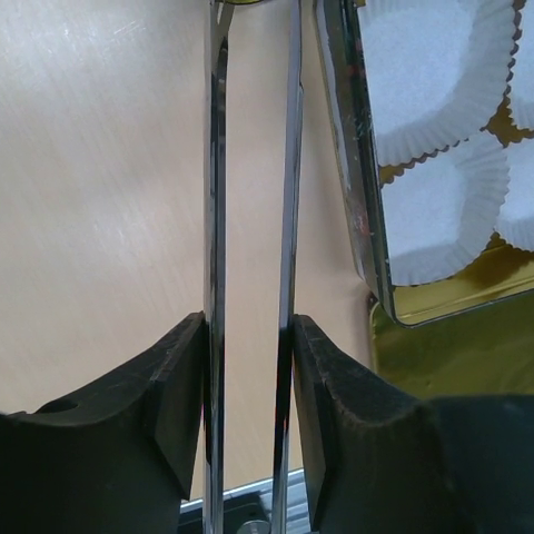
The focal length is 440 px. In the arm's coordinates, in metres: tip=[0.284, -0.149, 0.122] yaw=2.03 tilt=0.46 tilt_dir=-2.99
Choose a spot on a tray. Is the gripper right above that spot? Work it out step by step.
Tray: pixel (506, 272)
Where the gripper would land: (227, 220)
Offset right in the picture ≈ 0.163 m
Offset up in the picture ≈ -0.033 m
Picture right, in the arm's axes = (cos(yaw), sin(yaw)) = (cos(2.03), sin(2.03)) = (-0.443, 0.896)
Picture up, in the arm's axes = (-sin(yaw), cos(yaw)) = (-0.896, -0.443)
Move = offset right × picture right + offset up × picture up = 0.163 × (-0.443, 0.896) + (-0.033) × (-0.896, -0.443) = (-0.043, 0.161) m
Goal = tip + move = (0.284, -0.149) + (-0.043, 0.161) = (0.241, 0.012) m
Distance to move = √((-0.043)² + 0.161²) = 0.167 m
Lined up (within 0.02 m)? 0.167 ≥ 0.02, so no
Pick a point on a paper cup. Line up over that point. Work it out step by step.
Paper cup: pixel (437, 55)
Where the gripper would land: (227, 220)
Offset right in the picture ≈ 0.106 m
Offset up in the picture ≈ 0.084 m
Picture right, in the arm's axes = (cos(yaw), sin(yaw)) = (cos(2.03), sin(2.03)) = (-0.443, 0.896)
Picture up, in the arm's axes = (-sin(yaw), cos(yaw)) = (-0.896, -0.443)
Move = offset right × picture right + offset up × picture up = 0.106 × (-0.443, 0.896) + 0.084 × (-0.896, -0.443) = (-0.122, 0.058) m
Goal = tip + move = (0.284, -0.149) + (-0.122, 0.058) = (0.162, -0.091) m
Distance to move = √((-0.122)² + 0.058²) = 0.135 m
Lined up already (within 0.02 m)? 0.135 ≥ 0.02, so no
